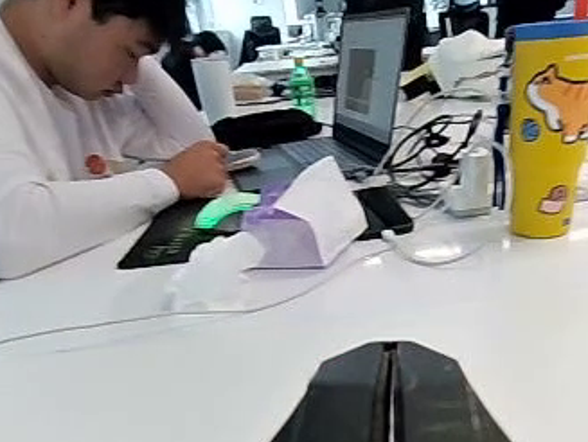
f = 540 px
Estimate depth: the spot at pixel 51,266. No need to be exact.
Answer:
63cm.
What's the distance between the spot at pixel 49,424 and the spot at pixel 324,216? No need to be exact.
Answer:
31cm.
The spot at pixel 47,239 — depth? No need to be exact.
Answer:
66cm.
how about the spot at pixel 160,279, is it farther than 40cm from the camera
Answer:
Yes.
